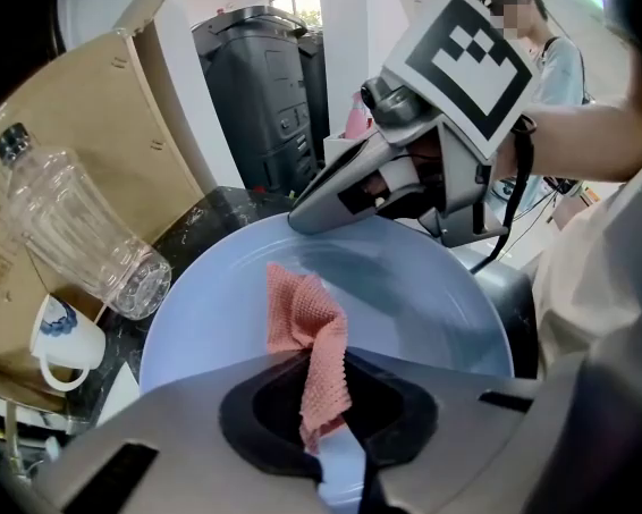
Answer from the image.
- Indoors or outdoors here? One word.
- Indoors
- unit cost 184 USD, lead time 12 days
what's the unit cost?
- The unit cost is 184 USD.
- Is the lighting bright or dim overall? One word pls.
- Bright
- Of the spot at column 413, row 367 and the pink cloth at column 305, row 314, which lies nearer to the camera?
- The spot at column 413, row 367.
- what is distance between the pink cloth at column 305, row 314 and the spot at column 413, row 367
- ~6.9cm.
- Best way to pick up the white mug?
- Grip it gently by the handle or rim and keep it upright so it doesn't chip or tip.
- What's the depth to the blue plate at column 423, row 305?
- ~12.3cm.
